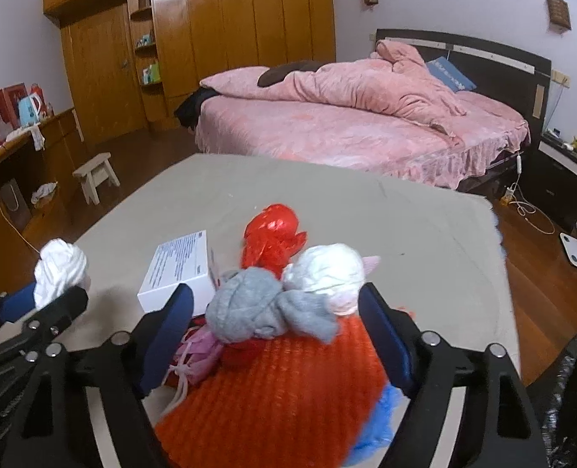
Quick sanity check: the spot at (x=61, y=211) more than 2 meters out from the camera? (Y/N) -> N
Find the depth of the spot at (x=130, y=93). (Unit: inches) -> 98.7
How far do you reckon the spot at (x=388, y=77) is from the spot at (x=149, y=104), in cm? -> 284.5
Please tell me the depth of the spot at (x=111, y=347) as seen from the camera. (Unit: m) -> 0.064
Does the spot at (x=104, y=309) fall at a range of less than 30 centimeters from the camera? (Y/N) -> Y
